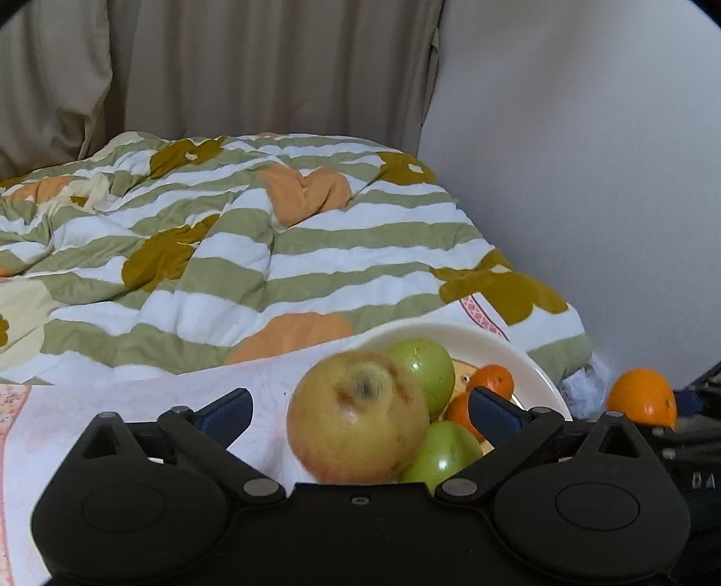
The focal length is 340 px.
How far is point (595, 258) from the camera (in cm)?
62.8
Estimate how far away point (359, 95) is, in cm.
111.3
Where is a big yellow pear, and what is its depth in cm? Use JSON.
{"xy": [356, 424], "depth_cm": 14.0}
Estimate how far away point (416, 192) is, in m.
0.831
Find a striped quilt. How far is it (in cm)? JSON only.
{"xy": [148, 257], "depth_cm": 51.5}
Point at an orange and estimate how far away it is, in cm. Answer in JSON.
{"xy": [494, 377], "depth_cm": 23.5}
